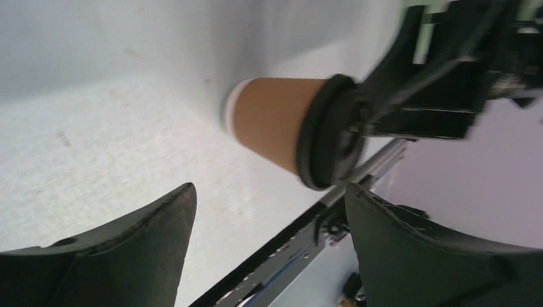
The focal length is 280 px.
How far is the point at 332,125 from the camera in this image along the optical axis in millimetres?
174

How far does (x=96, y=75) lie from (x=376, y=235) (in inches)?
6.86

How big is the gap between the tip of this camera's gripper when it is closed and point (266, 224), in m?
0.233

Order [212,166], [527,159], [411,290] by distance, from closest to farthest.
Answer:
1. [411,290]
2. [212,166]
3. [527,159]

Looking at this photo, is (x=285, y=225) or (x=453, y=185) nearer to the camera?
(x=285, y=225)

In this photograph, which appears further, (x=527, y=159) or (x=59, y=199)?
(x=527, y=159)

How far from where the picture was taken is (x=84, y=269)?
61 millimetres

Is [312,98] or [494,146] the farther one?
[494,146]

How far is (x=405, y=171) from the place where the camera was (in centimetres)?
78.7

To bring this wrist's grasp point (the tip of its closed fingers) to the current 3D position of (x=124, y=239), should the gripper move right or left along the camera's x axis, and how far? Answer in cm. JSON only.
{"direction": "left", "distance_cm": 4.0}

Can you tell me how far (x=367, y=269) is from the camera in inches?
4.47

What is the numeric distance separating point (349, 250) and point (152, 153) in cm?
66.0

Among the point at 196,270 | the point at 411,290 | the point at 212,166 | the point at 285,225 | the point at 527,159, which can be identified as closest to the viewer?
the point at 411,290

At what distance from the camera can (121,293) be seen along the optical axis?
0.249ft

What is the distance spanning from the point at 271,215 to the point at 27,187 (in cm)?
26.3

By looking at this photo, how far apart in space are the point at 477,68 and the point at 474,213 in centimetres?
65.3

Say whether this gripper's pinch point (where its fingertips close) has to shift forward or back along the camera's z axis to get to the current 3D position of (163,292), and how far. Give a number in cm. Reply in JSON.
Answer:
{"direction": "back", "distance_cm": 4.6}

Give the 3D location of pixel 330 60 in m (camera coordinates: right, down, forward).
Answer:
(0.070, -0.115, 0.334)

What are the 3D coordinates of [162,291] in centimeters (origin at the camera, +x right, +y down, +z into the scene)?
(-4.1, 5.2, 10.3)

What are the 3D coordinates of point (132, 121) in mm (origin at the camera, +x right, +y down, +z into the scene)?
(-97, -23, 188)

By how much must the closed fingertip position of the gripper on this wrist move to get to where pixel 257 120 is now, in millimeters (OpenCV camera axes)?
(-10, -43, 59)

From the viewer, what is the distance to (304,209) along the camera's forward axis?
1.447ft

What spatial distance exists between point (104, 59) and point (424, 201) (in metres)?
0.835

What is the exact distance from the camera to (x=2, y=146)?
144 millimetres

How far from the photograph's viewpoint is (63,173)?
0.169m

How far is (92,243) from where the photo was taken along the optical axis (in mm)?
69

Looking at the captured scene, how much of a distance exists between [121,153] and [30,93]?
61 millimetres
